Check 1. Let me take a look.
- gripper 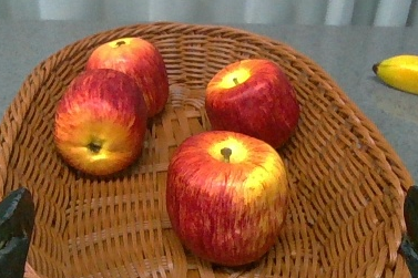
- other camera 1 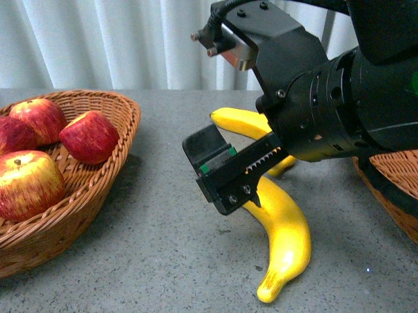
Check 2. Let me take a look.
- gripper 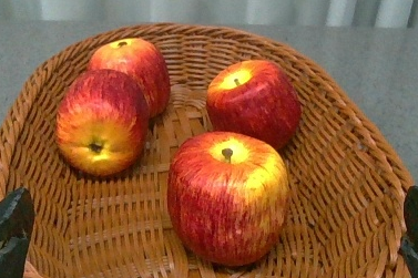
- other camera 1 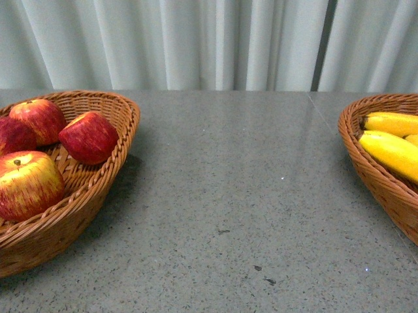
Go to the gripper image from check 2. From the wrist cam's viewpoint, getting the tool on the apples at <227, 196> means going down.
